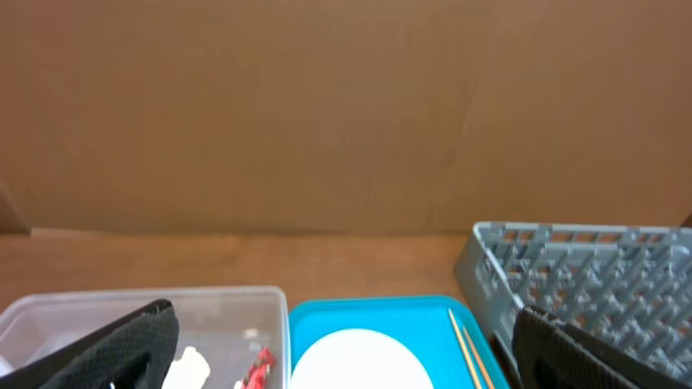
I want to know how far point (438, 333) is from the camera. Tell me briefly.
Relative to the camera, point (438, 333) sits at a depth of 55.0 cm.

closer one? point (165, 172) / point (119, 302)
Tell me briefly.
In the depth comparison of point (165, 172) and point (119, 302), the closer one is point (119, 302).

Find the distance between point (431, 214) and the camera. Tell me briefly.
In this image, the depth of point (431, 214) is roughly 72.1 cm.

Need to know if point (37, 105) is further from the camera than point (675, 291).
No

